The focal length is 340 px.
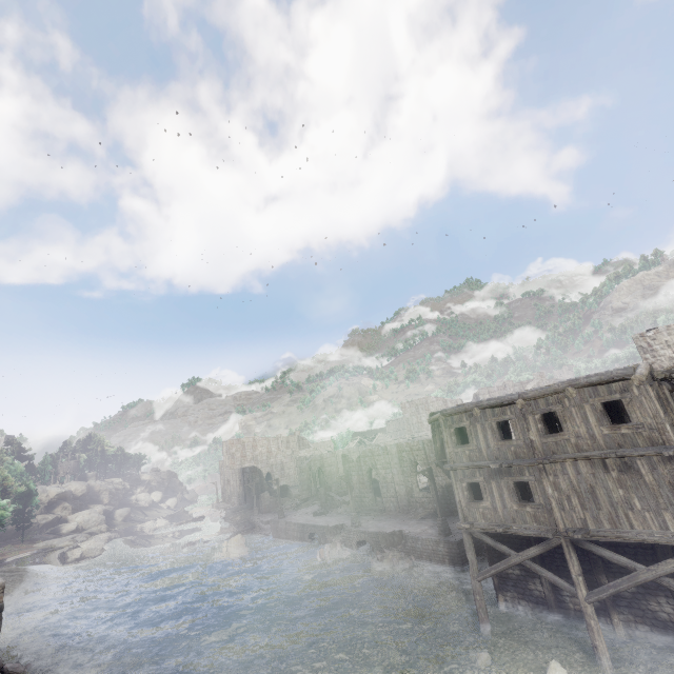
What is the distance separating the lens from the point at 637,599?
13.7 meters

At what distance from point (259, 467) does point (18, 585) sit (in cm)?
4059

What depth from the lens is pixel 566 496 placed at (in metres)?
14.0

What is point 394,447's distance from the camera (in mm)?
34969

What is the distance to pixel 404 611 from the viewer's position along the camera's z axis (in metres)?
19.4

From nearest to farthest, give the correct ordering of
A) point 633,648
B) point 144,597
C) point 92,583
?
point 633,648 < point 144,597 < point 92,583

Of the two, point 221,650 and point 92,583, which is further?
point 92,583

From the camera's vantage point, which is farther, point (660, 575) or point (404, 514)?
point (404, 514)

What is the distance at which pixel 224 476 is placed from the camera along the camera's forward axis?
7338 cm

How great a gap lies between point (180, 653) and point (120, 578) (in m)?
23.6

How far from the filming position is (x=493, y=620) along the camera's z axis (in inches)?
663

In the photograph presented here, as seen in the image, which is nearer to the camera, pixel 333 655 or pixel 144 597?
pixel 333 655

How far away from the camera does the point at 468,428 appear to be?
17688mm

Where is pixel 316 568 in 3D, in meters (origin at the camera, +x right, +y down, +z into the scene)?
(-1.75, 19.73, 28.77)

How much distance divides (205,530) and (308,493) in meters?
18.8

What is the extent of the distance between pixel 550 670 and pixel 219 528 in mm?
56486

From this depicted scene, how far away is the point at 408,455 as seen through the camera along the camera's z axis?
111ft

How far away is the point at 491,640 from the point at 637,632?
576 cm

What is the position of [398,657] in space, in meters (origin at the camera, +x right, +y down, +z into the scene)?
(2.88, 14.96, 15.73)

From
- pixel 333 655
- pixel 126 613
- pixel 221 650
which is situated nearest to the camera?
pixel 333 655

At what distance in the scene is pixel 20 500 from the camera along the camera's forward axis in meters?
61.2

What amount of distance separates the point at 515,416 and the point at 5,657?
33.9 meters

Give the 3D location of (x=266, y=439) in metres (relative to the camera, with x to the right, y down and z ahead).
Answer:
(-15.75, 23.10, 75.81)
